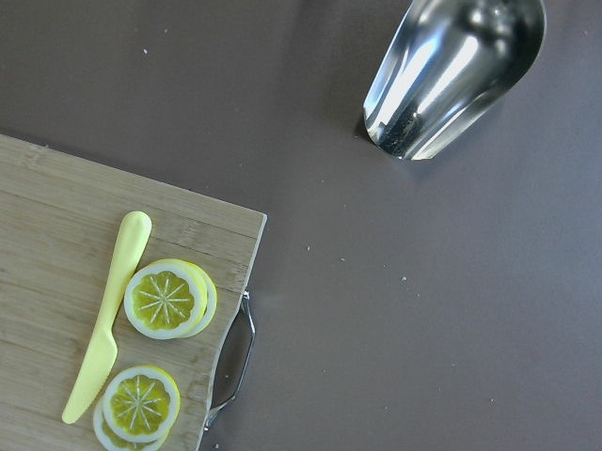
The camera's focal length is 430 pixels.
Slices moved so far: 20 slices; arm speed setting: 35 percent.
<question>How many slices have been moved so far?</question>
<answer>20 slices</answer>
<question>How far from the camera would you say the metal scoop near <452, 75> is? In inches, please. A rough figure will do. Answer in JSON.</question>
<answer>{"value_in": 13}</answer>
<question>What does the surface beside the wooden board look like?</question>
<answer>A smooth, dark grey-brown surface</answer>
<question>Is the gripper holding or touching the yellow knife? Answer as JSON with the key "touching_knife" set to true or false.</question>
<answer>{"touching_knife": false}</answer>
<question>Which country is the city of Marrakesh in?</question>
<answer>Marrakesh is in Morocco.</answer>
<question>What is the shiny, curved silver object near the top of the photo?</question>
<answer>It looks like a metal scoop.</answer>
